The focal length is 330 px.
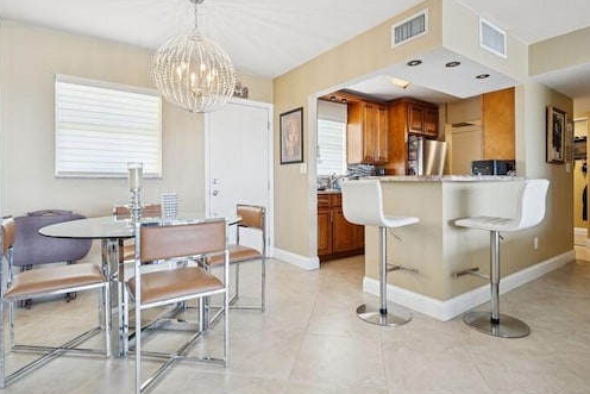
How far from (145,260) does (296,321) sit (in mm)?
1263

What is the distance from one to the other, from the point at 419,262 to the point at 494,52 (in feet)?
6.48

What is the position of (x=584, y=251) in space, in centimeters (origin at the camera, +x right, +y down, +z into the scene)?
(431, 81, 475)

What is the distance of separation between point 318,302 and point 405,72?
221cm

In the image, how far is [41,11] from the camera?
2.80 m

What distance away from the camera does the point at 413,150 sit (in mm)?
5089

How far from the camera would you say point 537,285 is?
10.5 ft

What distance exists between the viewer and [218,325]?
2.44 meters

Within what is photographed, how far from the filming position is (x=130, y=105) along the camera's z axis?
3.52 metres

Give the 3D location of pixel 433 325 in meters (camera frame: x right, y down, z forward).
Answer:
(1.00, 0.92, 2.36)

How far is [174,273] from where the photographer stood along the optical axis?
6.78 ft

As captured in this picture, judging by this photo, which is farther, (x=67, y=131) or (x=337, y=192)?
(x=337, y=192)

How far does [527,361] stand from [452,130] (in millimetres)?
4495

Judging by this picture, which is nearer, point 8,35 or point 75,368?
point 75,368

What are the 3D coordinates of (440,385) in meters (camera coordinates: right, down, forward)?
(0.74, 0.95, 1.68)

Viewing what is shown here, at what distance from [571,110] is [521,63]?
5.35 ft

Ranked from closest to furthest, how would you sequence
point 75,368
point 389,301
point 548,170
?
1. point 75,368
2. point 389,301
3. point 548,170

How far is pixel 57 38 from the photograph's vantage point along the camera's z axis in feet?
10.4

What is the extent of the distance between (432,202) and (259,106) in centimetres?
276

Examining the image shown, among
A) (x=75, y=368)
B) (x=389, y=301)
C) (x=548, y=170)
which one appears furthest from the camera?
(x=548, y=170)

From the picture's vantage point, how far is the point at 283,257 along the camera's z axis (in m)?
4.35

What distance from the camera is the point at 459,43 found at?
2.50 metres

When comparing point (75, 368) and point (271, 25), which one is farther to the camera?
point (271, 25)
